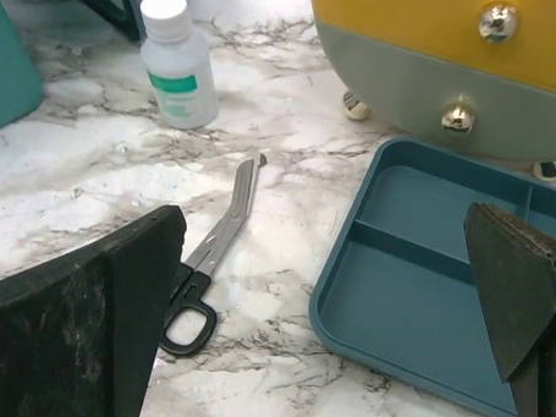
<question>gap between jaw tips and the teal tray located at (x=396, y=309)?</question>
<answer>16.8 centimetres</answer>
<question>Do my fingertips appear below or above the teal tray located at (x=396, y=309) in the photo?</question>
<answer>above</answer>
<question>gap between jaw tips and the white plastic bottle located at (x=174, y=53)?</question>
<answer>21.5 centimetres</answer>
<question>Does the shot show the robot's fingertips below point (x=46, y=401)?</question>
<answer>no</answer>
